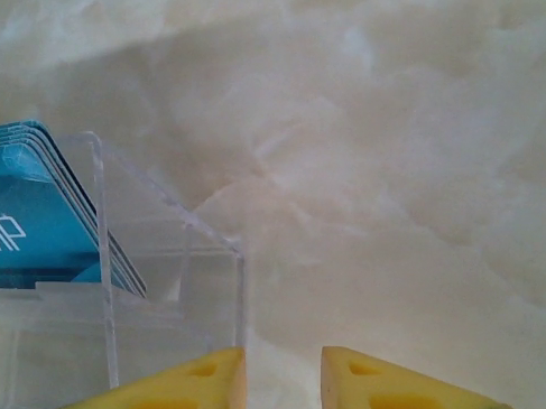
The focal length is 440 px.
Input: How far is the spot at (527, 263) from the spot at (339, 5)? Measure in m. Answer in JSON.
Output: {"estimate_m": 0.100}
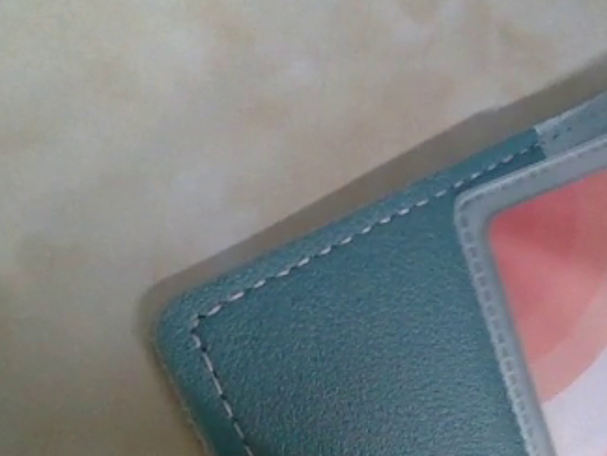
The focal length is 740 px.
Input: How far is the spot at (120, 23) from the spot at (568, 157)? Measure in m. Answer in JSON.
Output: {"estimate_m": 0.059}
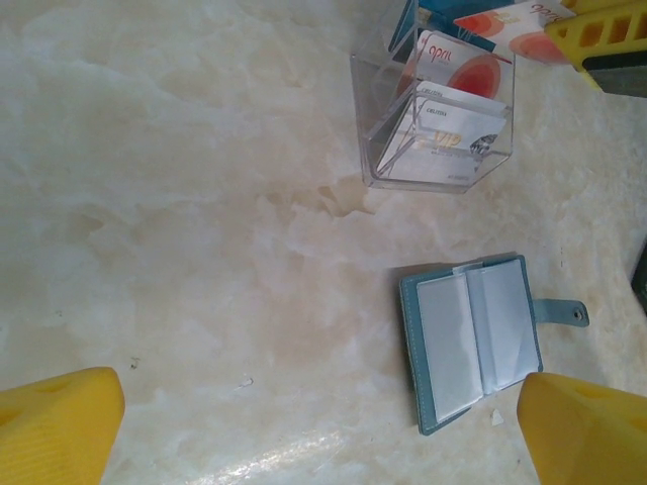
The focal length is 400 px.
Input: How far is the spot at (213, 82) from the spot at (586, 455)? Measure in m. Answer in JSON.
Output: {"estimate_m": 0.222}
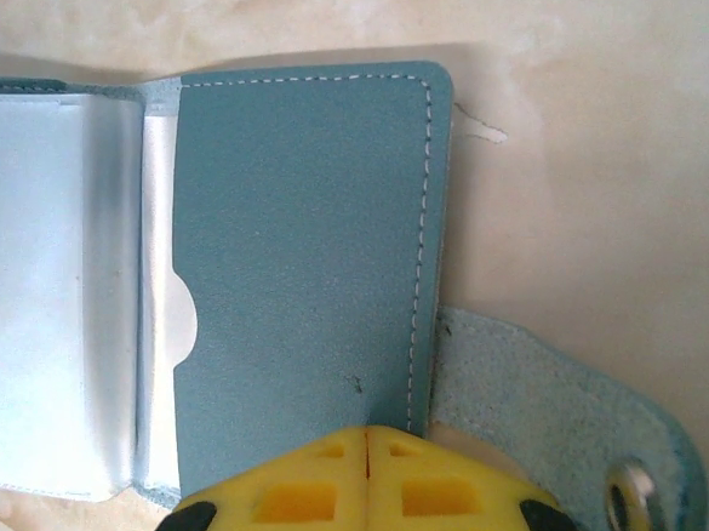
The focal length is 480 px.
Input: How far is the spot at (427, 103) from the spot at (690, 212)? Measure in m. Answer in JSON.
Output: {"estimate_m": 0.044}
